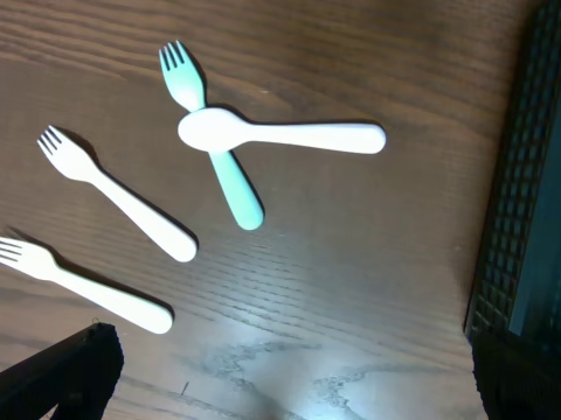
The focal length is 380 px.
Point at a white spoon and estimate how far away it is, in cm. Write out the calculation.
Pixel: (214, 130)
Edge pixels: (178, 129), (383, 131)
Apparent span = sqrt((383 - 178)^2 + (131 - 129)^2) = 205 px
Actual span: about 15.9 cm
Distance = focal length * actual span / apparent span = 380 * 15.9 / 205 = 29.5 cm
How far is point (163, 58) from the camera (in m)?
0.295
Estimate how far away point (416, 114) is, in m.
0.291
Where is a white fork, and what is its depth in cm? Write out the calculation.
Pixel: (71, 161)
Edge pixels: (41, 137), (192, 257)
Apparent span = sqrt((192 - 41)^2 + (257 - 137)^2) = 193 px
Actual span: about 15.8 cm
Distance = focal length * actual span / apparent span = 380 * 15.8 / 193 = 31.1 cm
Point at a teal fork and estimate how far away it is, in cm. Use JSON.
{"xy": [184, 81], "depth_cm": 29.1}
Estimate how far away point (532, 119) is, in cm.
25.7
